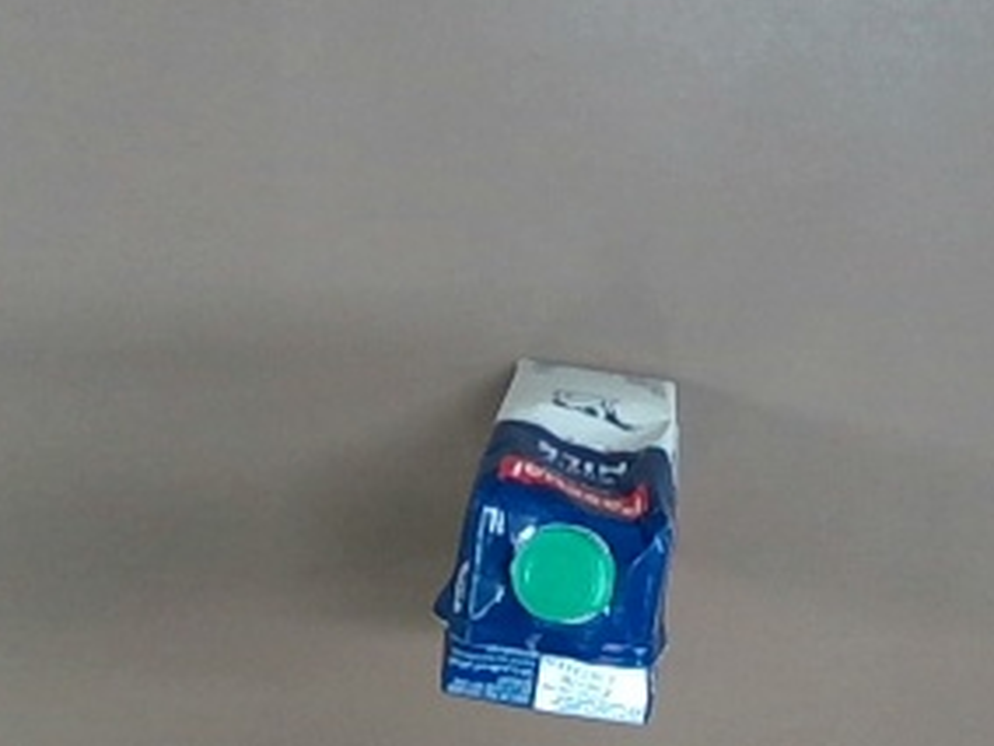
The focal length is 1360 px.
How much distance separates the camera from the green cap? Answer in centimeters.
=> ~44.6 centimetres
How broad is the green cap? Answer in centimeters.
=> ~3.3 centimetres
